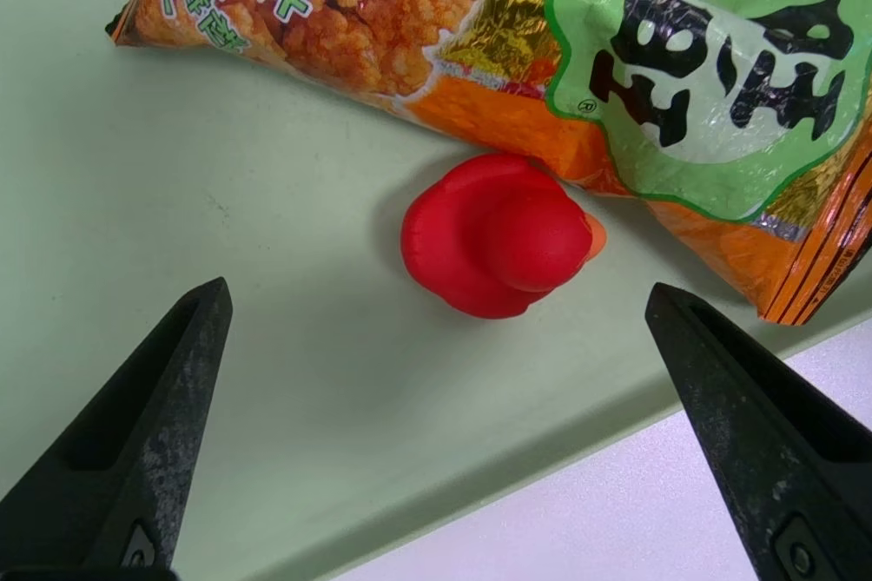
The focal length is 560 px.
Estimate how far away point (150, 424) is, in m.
0.080
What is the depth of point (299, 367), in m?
0.185
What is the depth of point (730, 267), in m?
0.147
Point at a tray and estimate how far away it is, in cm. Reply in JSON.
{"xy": [77, 174], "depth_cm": 17.5}
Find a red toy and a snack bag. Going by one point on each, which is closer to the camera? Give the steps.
Red toy: pixel (498, 237), depth ~ 14.2 cm
Snack bag: pixel (745, 111), depth ~ 11.3 cm
Depths: 11.3 < 14.2
Answer: snack bag
